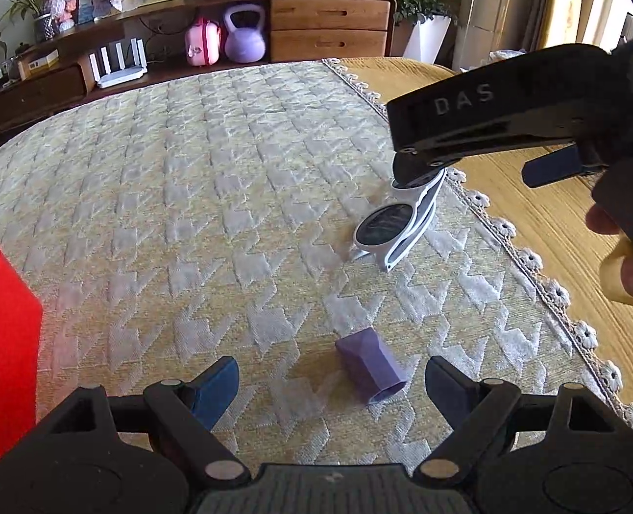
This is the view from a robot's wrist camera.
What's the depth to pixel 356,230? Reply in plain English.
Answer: Along the camera's viewing axis, pixel 356,230 is 24.6cm out.
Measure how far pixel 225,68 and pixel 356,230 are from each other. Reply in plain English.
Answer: The distance of pixel 225,68 from pixel 356,230 is about 142.3cm.
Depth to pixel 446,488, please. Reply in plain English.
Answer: The range from the camera to pixel 446,488 is 5.1cm.
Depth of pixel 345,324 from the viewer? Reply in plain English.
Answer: From the lens, pixel 345,324 is about 20.0cm away.
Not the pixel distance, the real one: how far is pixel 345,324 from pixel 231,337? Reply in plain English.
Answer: A straight line from pixel 345,324 to pixel 231,337 would be 6.3cm long.
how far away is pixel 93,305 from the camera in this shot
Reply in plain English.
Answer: The distance between the lens and pixel 93,305 is 20.3cm.
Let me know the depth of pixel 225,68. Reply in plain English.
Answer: The camera is separated from pixel 225,68 by 136.6cm.
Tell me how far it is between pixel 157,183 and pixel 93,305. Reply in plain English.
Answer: The actual distance between pixel 157,183 and pixel 93,305 is close to 12.4cm.
